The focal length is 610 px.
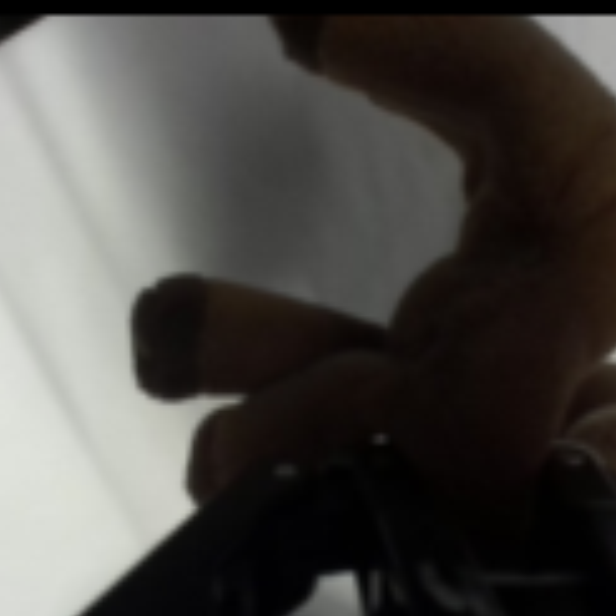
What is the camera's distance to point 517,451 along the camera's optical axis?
0.362ft

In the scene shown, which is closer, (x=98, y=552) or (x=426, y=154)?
(x=426, y=154)

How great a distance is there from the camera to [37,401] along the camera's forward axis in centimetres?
25.9

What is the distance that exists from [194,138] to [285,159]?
0.116 feet

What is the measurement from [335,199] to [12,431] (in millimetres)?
166

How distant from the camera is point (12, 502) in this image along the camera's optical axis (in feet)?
0.872

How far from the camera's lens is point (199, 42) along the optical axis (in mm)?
235

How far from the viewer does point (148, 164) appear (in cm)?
24.3

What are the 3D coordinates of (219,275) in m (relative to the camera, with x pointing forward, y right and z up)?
(0.246, -0.035, 0.013)

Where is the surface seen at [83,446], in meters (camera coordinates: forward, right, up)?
(0.260, -0.094, -0.059)

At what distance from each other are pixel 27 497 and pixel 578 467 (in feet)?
0.776

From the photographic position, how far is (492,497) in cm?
11.1

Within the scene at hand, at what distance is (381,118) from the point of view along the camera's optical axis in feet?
0.771

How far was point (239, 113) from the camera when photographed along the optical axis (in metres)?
0.238

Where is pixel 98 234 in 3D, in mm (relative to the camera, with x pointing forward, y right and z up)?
(248, -82, 29)

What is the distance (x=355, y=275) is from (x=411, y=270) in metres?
0.022

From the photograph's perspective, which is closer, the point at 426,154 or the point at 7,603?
the point at 426,154

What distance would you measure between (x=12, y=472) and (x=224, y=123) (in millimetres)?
170

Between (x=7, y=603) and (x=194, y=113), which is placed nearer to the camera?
(x=194, y=113)

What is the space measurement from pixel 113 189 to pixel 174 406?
0.294 feet

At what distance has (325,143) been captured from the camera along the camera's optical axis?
0.237m
